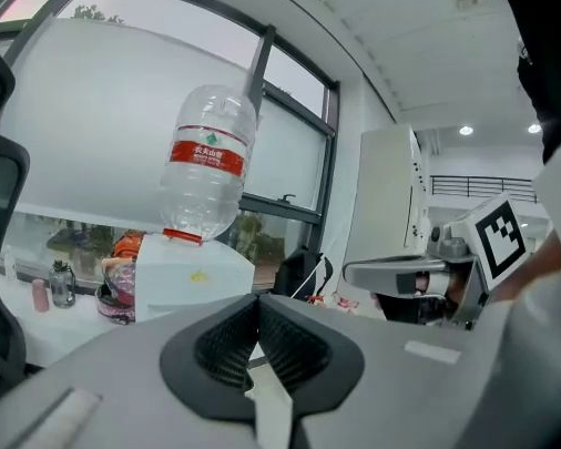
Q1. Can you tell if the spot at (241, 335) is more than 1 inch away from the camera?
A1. Yes.

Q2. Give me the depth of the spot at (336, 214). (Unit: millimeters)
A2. ~1414 millimeters.

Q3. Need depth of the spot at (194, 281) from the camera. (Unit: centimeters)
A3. ~32.8 centimeters.

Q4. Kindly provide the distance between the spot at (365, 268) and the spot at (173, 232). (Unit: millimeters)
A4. ~401 millimeters.

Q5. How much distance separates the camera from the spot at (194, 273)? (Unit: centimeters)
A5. ~32.7 centimeters.

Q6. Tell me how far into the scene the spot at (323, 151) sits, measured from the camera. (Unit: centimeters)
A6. ~145.9 centimeters.

